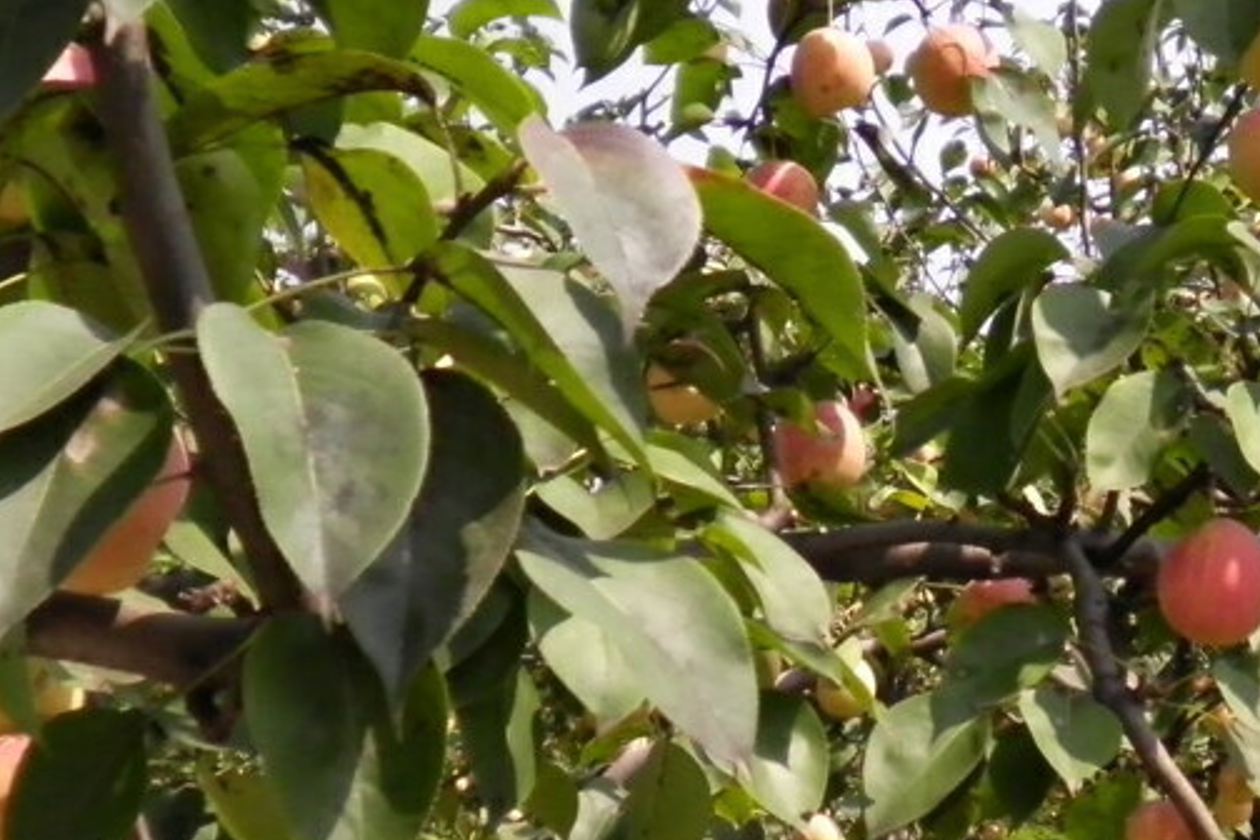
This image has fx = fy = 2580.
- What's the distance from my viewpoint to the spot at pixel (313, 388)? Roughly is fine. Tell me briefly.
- Looks like 680 mm.
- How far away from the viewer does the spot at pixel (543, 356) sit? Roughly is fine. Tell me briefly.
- Looks like 738 mm.
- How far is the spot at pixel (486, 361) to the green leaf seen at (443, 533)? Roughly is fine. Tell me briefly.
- roughly 60 mm
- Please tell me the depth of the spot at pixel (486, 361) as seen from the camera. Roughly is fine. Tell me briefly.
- About 749 mm from the camera.
